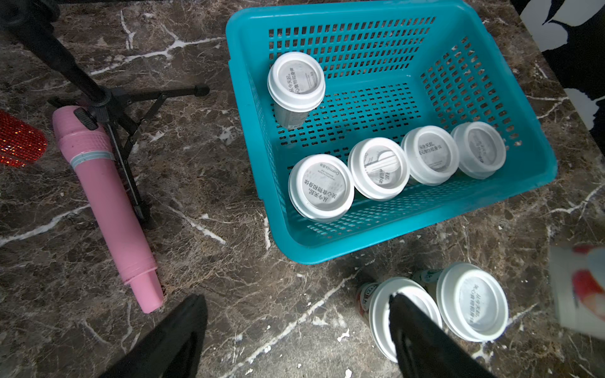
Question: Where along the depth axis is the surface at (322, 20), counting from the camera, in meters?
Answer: About 0.260 m

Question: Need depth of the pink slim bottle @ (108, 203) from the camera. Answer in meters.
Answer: About 0.228 m

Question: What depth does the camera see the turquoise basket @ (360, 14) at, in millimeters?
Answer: About 268 mm

